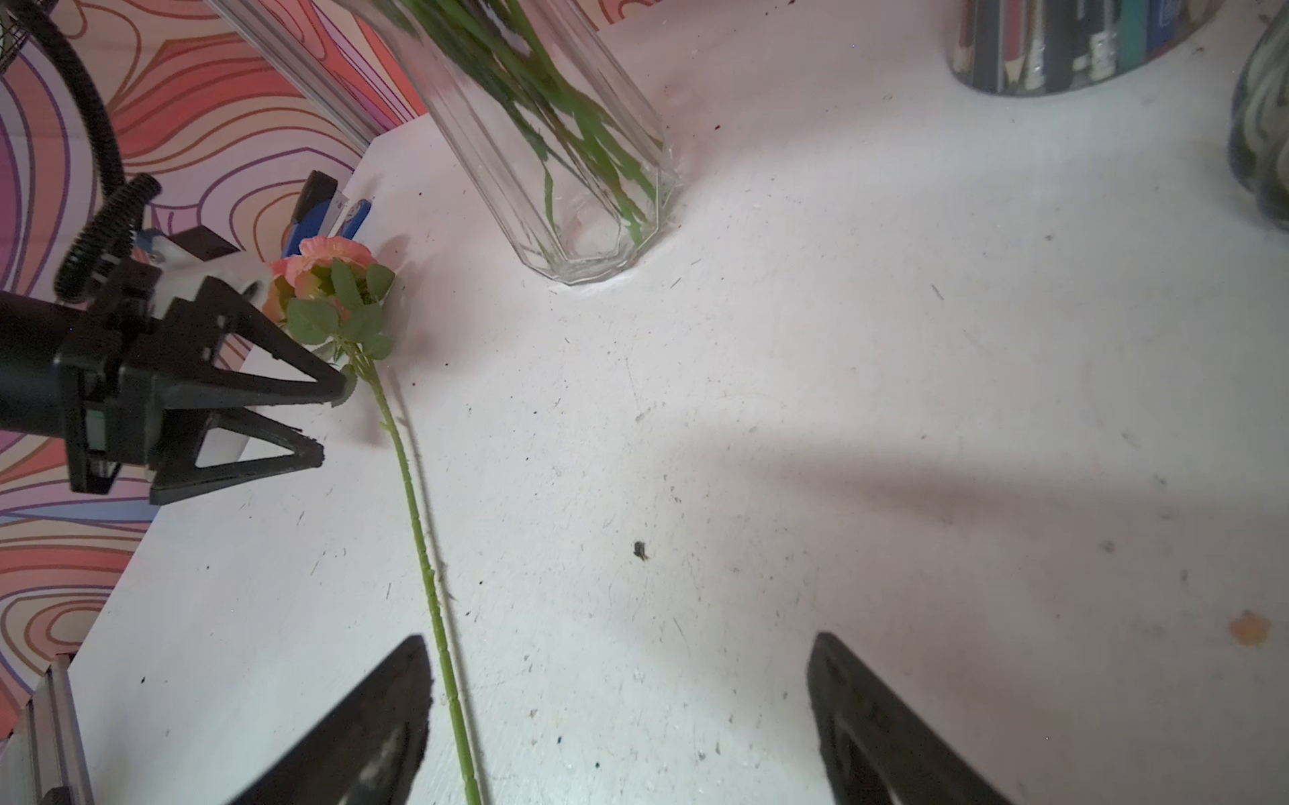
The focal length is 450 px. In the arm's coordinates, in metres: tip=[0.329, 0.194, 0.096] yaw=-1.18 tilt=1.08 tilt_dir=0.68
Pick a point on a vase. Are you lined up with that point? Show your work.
Vase: at (552, 129)
Going straight down, the gripper lands at: (740, 674)
Offset right in the image ≈ -0.039 m
Offset up in the image ≈ 0.213 m
Image right, in the arm's axes = (cos(yaw), sin(yaw)) = (cos(-1.18), sin(-1.18)) = (0.381, -0.925)
Image up, in the arm's axes = (-sin(yaw), cos(yaw)) = (0.925, 0.381)
Move = offset right × image right + offset up × image up = -0.039 × (0.381, -0.925) + 0.213 × (0.925, 0.381) = (0.182, 0.117) m
New position = tip + move = (0.329, 0.194) + (0.182, 0.117) = (0.511, 0.311) m
Length of the move = √(0.182² + 0.117²) = 0.216 m
Lined up (within 0.02 m)? 0.216 ≥ 0.02, so no
